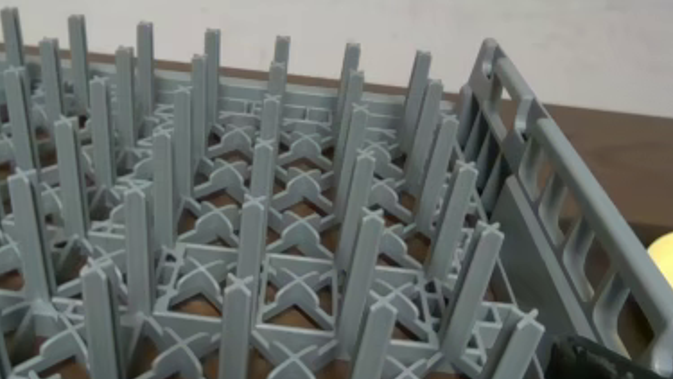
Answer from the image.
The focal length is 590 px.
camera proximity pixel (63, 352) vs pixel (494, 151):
Pixel (63, 352)
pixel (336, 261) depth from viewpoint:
352 mm
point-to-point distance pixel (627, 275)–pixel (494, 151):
182 mm
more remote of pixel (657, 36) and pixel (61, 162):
Pixel (657, 36)
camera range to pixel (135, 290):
285 mm
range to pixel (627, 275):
251 mm
